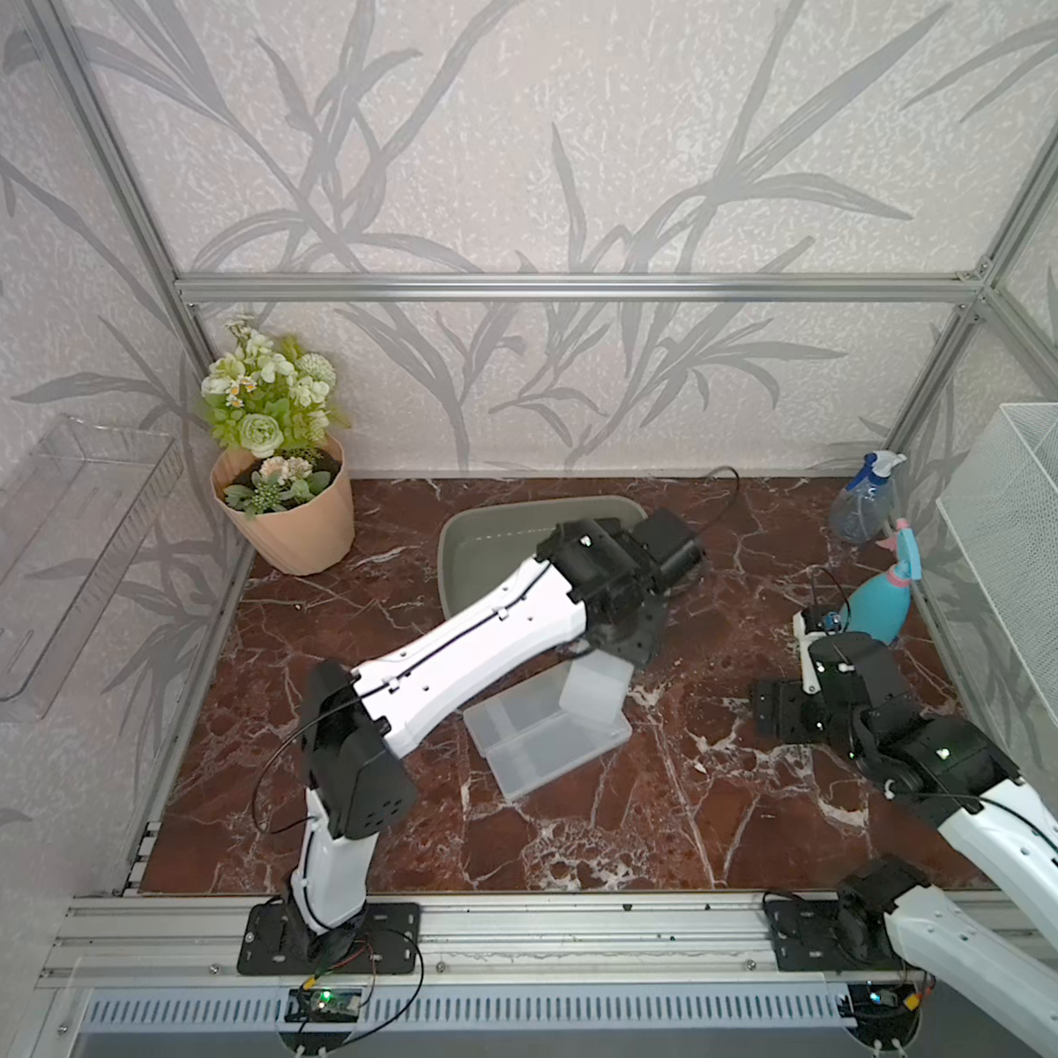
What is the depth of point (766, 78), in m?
0.78
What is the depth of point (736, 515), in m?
1.19
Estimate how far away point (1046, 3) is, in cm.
72.6
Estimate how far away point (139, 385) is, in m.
0.92
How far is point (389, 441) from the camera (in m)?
1.22
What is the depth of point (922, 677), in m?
0.97
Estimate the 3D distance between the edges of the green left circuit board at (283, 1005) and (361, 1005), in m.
0.10
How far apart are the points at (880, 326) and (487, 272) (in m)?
0.63
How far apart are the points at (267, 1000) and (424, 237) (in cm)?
96.8
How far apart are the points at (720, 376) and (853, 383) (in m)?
0.24
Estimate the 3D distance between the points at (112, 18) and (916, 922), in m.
1.27
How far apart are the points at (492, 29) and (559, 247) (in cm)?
26.8
